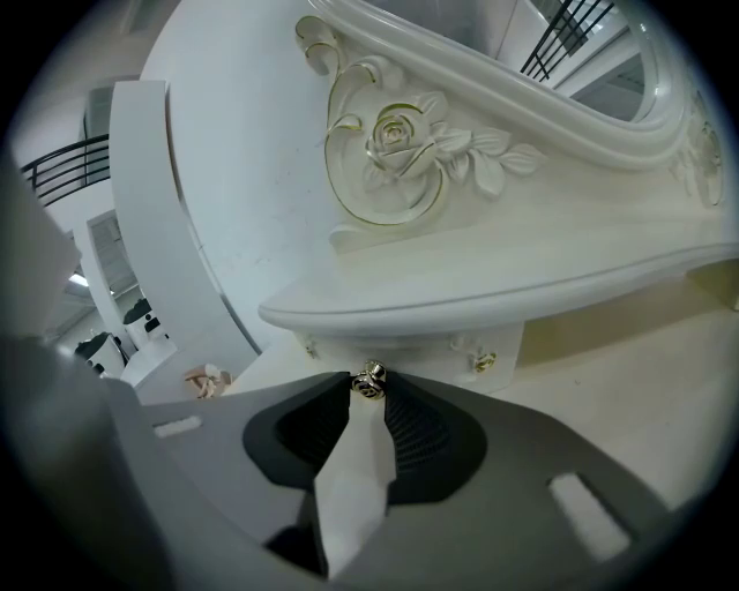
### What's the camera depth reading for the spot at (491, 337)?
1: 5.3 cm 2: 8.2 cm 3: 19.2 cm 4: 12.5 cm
2

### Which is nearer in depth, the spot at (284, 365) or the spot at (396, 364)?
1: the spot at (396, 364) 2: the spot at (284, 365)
1

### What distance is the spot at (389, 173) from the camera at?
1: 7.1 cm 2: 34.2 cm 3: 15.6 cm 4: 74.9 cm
3

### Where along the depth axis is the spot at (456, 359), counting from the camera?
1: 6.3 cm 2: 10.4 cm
2

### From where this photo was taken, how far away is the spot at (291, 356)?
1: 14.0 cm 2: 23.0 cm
2

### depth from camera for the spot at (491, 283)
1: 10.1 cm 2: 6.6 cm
2

